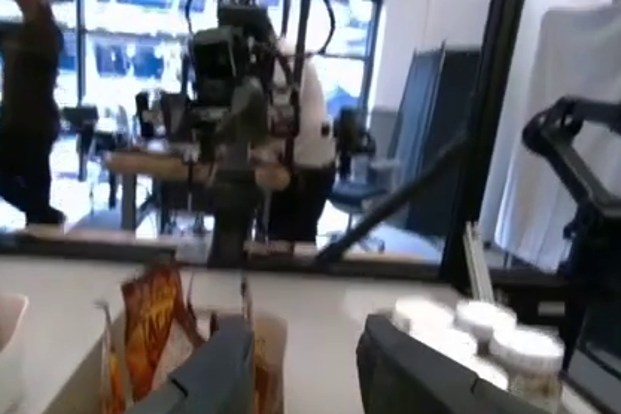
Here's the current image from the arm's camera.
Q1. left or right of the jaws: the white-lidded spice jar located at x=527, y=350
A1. For the white-lidded spice jar located at x=527, y=350, it's right.

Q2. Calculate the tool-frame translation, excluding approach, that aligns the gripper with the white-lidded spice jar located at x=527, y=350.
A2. The in-plane displacement from the gripper axis to the white-lidded spice jar located at x=527, y=350 amounts to 165 mm to the right and 108 mm down.

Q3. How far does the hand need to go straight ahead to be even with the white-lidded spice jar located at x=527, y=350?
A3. About 177 mm.

